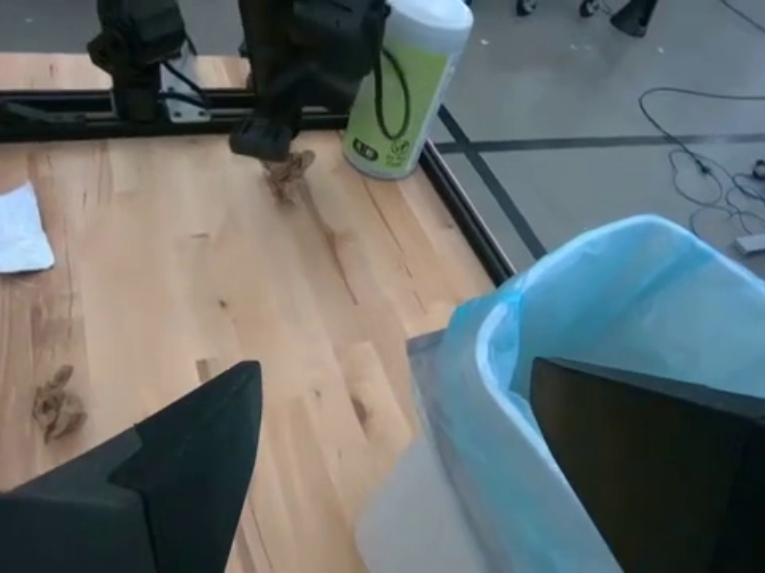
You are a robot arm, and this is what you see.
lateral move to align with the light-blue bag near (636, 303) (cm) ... right: 15.6
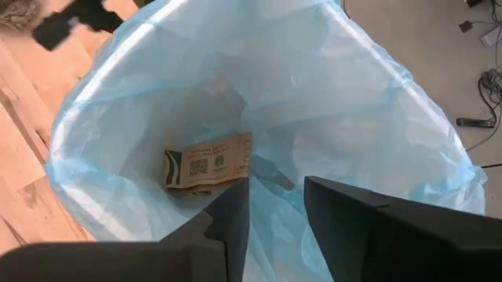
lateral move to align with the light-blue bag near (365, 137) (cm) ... right: 6.7
